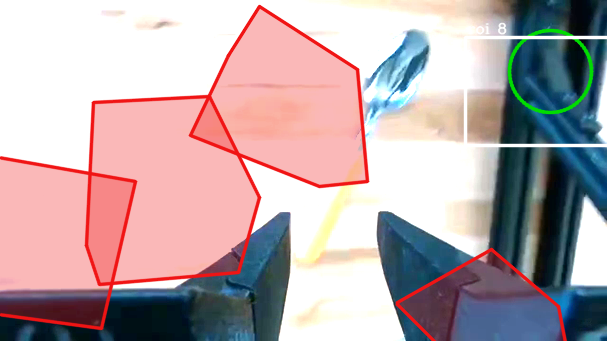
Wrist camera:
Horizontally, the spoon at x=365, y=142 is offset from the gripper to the right.
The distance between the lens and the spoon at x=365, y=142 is 25.0 centimeters.
